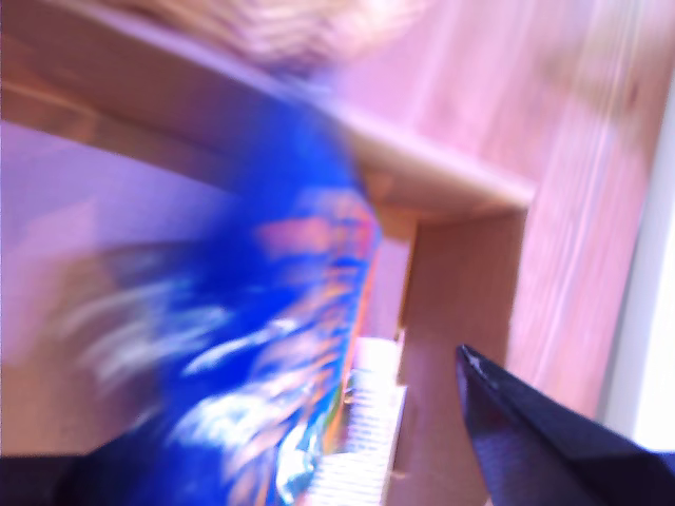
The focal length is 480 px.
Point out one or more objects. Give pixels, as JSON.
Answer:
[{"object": "blurred blue bag", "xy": [285, 358]}]

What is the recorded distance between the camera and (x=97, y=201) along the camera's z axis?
0.152 meters

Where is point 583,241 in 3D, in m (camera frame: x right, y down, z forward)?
(0.133, -0.009, 0.268)

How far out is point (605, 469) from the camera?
6.6 cm

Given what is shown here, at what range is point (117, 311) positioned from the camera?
15.4cm

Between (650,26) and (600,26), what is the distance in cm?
5.2

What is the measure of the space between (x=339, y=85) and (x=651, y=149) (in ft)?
0.721

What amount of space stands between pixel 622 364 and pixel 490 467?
22.3 centimetres

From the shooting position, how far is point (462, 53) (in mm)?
230

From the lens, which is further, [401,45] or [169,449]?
[401,45]

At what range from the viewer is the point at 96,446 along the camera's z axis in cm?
15.1

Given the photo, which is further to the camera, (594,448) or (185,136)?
(185,136)

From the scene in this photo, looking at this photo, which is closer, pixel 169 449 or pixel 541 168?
pixel 169 449

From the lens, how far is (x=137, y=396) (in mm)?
156

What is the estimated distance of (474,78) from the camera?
23.3 cm

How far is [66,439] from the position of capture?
14.8 centimetres

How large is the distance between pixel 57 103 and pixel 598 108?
0.270 m

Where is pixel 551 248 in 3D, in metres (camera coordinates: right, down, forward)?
(0.110, -0.006, 0.255)
